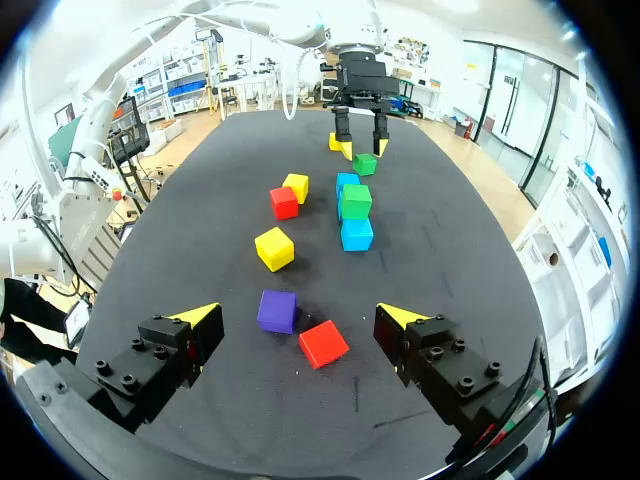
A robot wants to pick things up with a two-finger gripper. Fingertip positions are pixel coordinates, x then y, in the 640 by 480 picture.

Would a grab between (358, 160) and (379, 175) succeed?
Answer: Yes

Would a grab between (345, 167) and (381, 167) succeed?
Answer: No

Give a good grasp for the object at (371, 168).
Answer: [[348, 160], [375, 177]]

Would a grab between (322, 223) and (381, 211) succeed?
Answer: Yes

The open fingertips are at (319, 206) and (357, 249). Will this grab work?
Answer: No

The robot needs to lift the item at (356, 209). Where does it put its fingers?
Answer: [[332, 219], [375, 218]]

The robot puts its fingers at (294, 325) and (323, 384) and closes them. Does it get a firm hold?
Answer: No

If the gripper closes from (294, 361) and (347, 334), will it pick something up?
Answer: Yes

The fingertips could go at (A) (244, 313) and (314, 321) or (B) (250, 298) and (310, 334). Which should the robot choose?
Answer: A

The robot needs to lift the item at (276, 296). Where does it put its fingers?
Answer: [[252, 312], [306, 319]]

